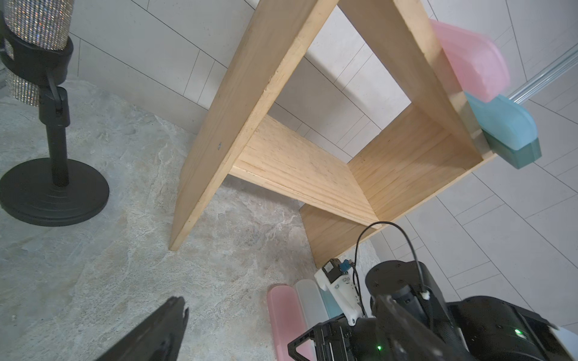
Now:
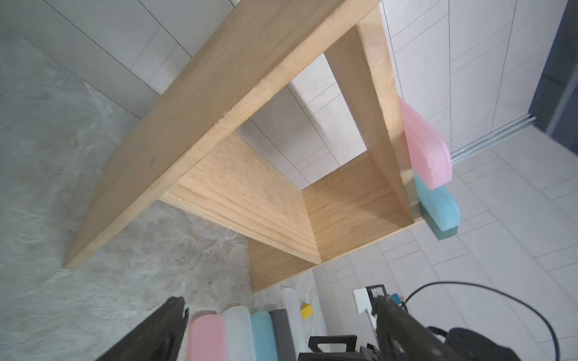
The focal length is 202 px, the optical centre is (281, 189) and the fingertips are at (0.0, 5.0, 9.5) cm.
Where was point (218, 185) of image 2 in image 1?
[270, 160]
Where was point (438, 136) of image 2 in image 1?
[483, 38]
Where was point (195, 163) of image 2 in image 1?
[252, 131]
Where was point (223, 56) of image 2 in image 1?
[257, 44]
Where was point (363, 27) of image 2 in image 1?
out of view
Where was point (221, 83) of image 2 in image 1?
[261, 63]
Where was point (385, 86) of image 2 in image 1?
[409, 6]
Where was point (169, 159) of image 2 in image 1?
[232, 137]
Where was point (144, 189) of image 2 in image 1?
[218, 166]
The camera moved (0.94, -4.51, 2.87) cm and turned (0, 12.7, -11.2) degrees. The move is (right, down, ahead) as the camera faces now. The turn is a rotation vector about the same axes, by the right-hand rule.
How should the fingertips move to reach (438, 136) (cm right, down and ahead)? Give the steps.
In image 1: (483, 38)
Lens distortion: small, but non-square pixels can throw off triangulation
Estimated depth ≈ 17.7 cm
Right of the camera ≈ 13.8 cm
Down from the camera ≈ -4.4 cm
From the fingertips = (right, down, depth) - fingertips = (13.8, -4.4, 17.7) - (0.0, 5.0, 9.5) = (13.8, -9.4, 8.2) cm
Between the fingers? no
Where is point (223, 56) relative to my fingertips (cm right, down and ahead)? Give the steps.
In image 1: (257, 44)
Lens distortion: small, but non-square pixels can throw off triangulation
Estimated depth ≈ 21.8 cm
Right of the camera ≈ -6.2 cm
Down from the camera ≈ -13.5 cm
From the fingertips = (right, down, depth) - fingertips = (-6.2, -13.5, 21.8) - (0.0, 5.0, 9.5) = (-6.2, -18.5, 12.3) cm
Between the fingers? no
